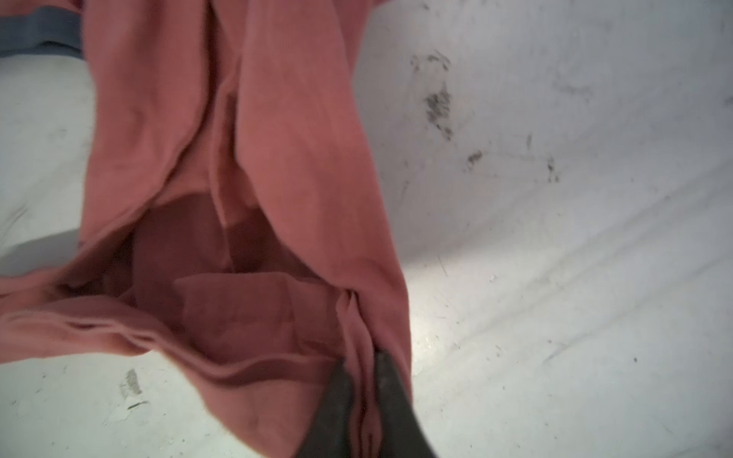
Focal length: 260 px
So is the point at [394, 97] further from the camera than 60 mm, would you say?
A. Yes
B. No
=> A
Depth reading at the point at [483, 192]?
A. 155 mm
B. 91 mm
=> A
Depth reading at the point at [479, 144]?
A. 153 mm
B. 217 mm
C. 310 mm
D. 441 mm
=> A
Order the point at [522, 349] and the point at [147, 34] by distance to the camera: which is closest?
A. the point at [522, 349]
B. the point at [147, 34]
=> B
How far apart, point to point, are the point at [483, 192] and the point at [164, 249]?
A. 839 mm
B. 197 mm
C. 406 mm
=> B
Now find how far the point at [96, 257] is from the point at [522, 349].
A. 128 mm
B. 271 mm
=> B
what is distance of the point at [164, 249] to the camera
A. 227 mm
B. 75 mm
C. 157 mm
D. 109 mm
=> C
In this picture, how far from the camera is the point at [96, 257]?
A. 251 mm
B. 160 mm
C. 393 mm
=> B
